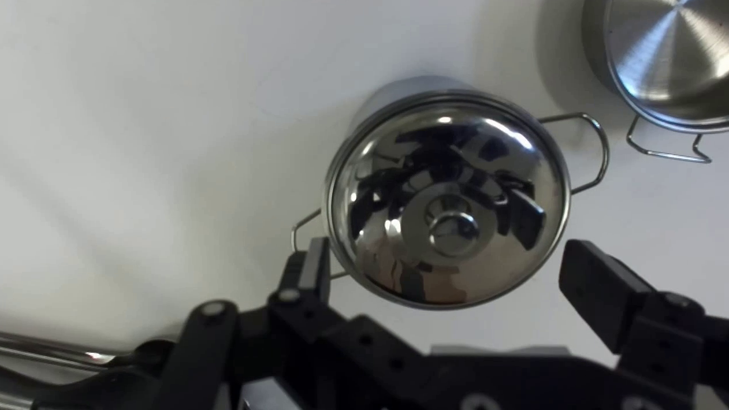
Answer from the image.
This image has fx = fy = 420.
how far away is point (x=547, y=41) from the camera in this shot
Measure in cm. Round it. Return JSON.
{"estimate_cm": 21}

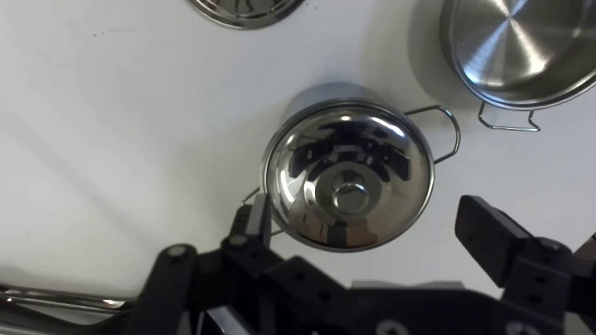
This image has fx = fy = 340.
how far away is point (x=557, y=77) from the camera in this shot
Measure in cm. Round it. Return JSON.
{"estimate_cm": 21}

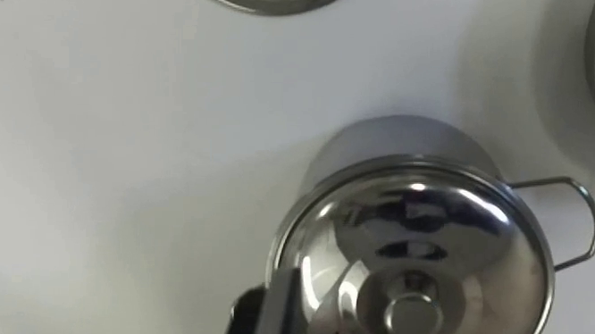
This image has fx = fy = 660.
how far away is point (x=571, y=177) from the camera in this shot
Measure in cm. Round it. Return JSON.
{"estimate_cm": 27}

